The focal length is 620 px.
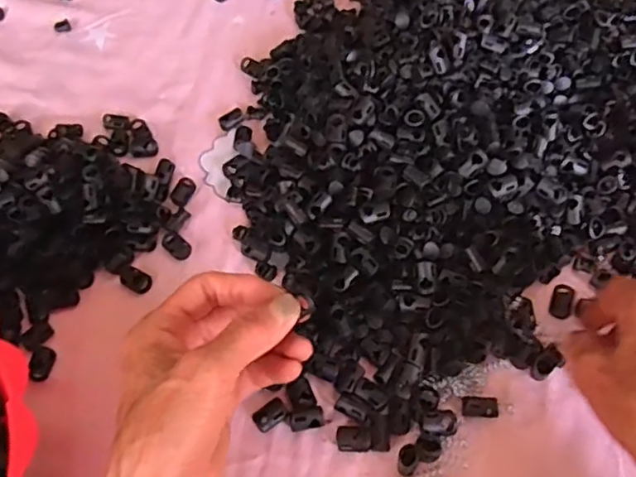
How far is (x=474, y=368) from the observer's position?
366mm

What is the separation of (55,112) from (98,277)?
0.556 feet

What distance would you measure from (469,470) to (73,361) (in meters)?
0.246

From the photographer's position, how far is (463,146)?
411 mm

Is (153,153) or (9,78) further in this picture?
(9,78)

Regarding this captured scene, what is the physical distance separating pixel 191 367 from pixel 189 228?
0.604ft

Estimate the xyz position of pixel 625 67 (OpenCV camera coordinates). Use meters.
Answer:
(0.234, -0.130, 0.475)

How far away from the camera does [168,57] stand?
54.0 cm

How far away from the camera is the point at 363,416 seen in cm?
35.0

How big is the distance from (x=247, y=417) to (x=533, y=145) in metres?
0.254

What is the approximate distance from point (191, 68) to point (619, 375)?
1.336 ft

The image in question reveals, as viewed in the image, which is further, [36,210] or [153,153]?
[153,153]

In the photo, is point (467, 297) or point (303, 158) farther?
point (303, 158)

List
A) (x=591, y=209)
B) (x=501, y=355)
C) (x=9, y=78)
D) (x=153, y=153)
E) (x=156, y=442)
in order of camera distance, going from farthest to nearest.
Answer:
(x=9, y=78)
(x=153, y=153)
(x=591, y=209)
(x=501, y=355)
(x=156, y=442)

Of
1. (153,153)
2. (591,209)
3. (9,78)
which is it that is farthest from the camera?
(9,78)

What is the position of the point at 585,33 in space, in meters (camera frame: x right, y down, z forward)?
(0.209, -0.160, 0.488)

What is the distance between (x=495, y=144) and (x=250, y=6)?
0.967 feet

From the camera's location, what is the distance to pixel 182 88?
51.9 centimetres

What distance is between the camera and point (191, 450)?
0.265 meters

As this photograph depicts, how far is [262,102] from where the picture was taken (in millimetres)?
499

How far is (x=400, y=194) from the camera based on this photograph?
402mm

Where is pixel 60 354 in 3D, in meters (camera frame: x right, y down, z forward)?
(-0.162, 0.073, 0.393)

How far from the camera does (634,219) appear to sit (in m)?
0.416
